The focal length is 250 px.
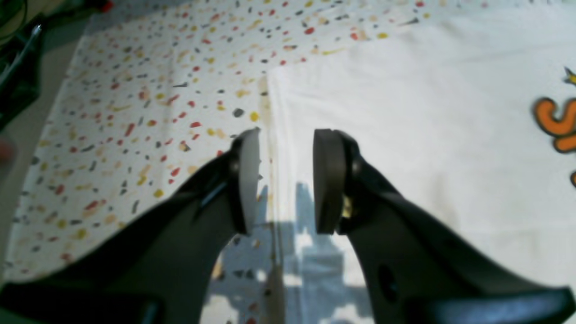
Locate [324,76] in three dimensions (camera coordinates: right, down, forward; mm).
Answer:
(36, -100, 278)

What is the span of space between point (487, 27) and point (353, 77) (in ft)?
0.485

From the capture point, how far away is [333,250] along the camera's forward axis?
0.200 metres

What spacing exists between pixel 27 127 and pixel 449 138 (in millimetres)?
582

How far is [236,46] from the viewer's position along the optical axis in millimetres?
336

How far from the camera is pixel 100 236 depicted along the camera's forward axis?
0.257 meters

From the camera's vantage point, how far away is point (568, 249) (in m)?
0.164

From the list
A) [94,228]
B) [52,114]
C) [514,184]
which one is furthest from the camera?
[52,114]

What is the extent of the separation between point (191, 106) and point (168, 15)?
22.8cm

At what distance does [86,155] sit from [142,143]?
8.6 cm

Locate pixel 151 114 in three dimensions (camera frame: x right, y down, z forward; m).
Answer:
(-0.185, -0.066, 0.318)

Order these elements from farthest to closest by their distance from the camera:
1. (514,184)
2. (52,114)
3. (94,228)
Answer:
(52,114), (94,228), (514,184)

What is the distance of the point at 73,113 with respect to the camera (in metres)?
0.361

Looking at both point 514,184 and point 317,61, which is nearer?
point 514,184

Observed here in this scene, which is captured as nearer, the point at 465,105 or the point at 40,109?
the point at 465,105

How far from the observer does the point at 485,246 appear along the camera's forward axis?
6.93 inches

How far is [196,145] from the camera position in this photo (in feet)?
0.916

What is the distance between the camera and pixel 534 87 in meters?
0.216

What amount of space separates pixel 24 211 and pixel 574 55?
62.5cm

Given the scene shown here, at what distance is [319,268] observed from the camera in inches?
7.76

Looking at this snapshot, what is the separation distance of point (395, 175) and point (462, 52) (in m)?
0.154

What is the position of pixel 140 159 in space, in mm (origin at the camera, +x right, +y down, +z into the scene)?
(-181, -6, 289)
